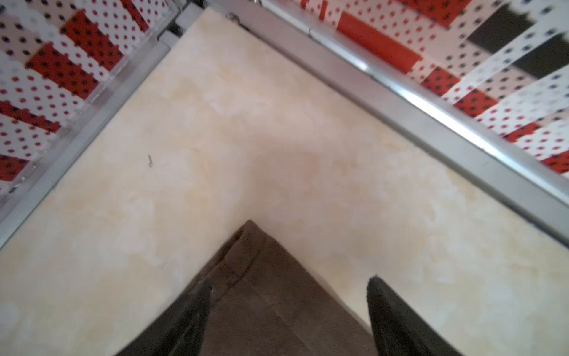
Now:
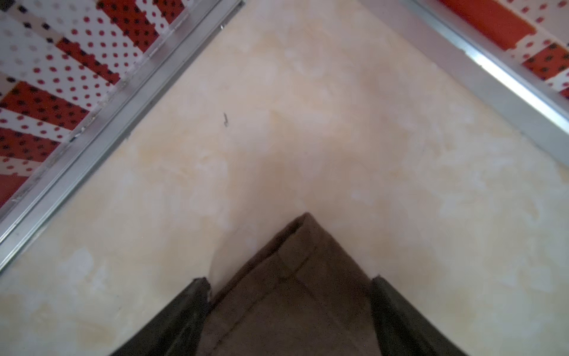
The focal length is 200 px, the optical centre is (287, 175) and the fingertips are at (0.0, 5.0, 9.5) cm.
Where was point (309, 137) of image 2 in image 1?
[228, 169]
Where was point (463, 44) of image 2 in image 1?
[371, 71]
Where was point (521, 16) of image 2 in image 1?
[408, 47]
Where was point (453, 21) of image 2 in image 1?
[361, 53]
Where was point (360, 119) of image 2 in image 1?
[274, 148]
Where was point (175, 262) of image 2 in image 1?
[104, 304]
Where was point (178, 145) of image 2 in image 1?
[105, 189]
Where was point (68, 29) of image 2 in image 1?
out of view
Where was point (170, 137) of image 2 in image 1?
[97, 182]
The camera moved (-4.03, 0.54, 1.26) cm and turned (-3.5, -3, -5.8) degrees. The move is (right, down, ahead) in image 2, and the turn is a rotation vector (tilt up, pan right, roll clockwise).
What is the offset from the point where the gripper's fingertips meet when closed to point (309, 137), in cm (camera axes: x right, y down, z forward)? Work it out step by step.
In image 1: (228, 169)
Lens distortion: small
Corrected for the turn = (228, 169) rotated by (3.5, 3, 5.8) degrees = (240, 152)
Parallax in x = 240 - 309 = -69 px
Pixels from centre = 240 - 287 = -47 px
Depth = (focal length * move right - pixels from centre * move ahead) / parallax = (200 * (-4.03) - (-47) * 1.26) / (-69) = (-806 - (-59.22)) / (-69) = -746.78 / (-69) = 10.8 cm
Right of the camera = (x - centre x) * depth / focal length = (309 - 287) * 10.8 / 200 = 1.2 cm
Down from the camera = (y - centre y) * depth / focal length = (137 - 175) * 10.8 / 200 = -2.1 cm
From the fingertips = (right, down, depth) - fingertips = (1.2, -2.1, 10.8) - (0.0, 5.0, 9.5) = (1.2, -7.1, 1.3) cm
Would the fingertips close on that exact spot? no
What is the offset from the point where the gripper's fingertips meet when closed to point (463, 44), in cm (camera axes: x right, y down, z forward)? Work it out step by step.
In image 1: (371, 71)
Lens distortion: small
Corrected for the turn = (371, 71) rotated by (3.5, 3, 5.8) degrees = (398, 62)
Parallax in x = 398 - 463 = -65 px
Pixels from centre = 398 - 287 = 111 px
Depth = (focal length * move right - pixels from centre * move ahead) / parallax = (200 * (-4.03) - 111 * 1.26) / (-65) = (-806 - 139.86) / (-65) = -945.86 / (-65) = 14.6 cm
Right of the camera ~ 12.9 cm
Down from the camera ~ -9.0 cm
From the fingertips = (right, down, depth) - fingertips = (12.9, -9.0, 14.6) - (0.0, 5.0, 9.5) = (12.9, -14.0, 5.1) cm
Would the fingertips close on that exact spot? no
